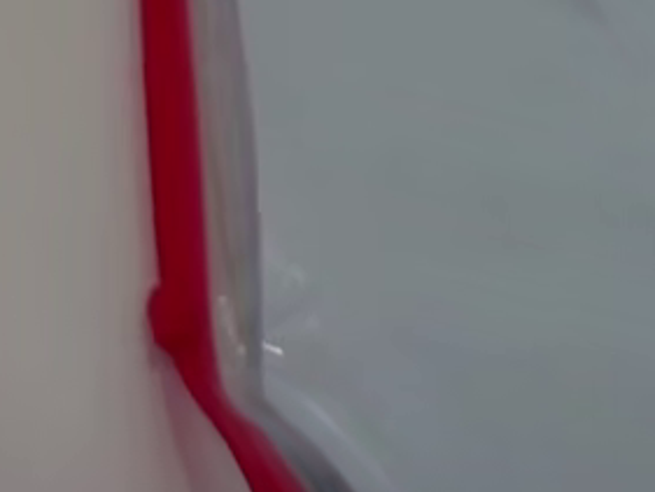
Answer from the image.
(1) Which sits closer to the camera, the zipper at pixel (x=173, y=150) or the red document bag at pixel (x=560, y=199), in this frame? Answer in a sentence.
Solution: The zipper is in front.
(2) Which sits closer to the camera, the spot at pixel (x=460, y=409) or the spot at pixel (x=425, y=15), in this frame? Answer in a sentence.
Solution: The spot at pixel (x=460, y=409) is in front.
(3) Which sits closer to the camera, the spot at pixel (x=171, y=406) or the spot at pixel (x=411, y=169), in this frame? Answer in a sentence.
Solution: The spot at pixel (x=171, y=406) is in front.
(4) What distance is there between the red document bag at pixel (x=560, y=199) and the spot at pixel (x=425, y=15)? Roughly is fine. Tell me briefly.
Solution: Estimated: 5 centimeters.
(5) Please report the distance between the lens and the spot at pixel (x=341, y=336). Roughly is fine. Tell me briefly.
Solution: Roughly 27 centimeters from the viewpoint.
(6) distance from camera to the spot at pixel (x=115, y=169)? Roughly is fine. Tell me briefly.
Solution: Somewhere near 26 centimeters.
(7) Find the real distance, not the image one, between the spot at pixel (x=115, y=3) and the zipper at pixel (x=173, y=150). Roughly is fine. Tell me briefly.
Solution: Looks like 4 centimeters.
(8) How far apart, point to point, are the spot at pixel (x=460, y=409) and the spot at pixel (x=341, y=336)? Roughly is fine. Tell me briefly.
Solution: approx 3 centimeters
